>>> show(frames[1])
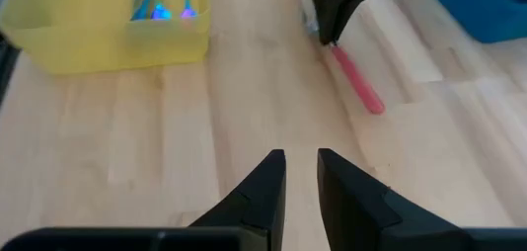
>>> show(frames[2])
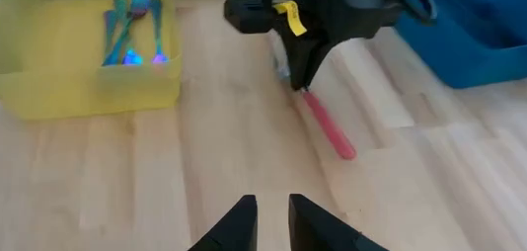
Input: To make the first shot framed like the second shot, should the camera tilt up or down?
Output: Up.
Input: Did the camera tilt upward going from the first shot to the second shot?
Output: Yes.
